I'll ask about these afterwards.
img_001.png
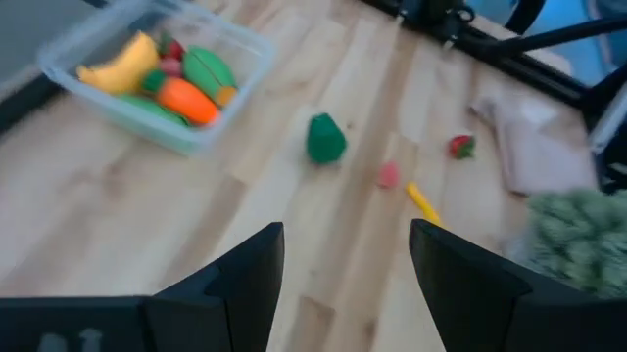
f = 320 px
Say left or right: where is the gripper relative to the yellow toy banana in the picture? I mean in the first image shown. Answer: Right
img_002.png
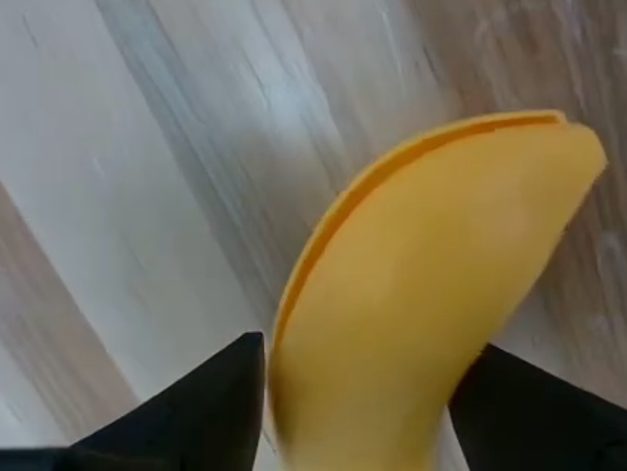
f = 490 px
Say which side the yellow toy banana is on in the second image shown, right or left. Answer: Right
